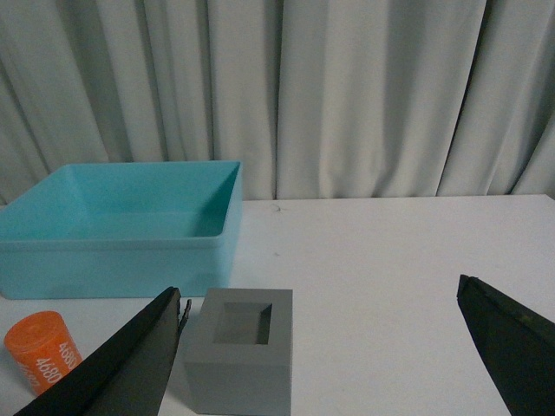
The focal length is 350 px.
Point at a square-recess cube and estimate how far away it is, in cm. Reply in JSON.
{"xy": [238, 353], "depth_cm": 29.2}
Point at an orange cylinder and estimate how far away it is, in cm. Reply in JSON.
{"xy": [39, 342], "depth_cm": 30.6}
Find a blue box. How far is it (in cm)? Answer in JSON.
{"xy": [102, 230], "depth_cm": 60.7}
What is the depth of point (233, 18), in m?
0.509
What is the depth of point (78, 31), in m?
0.538
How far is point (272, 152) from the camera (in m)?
0.649
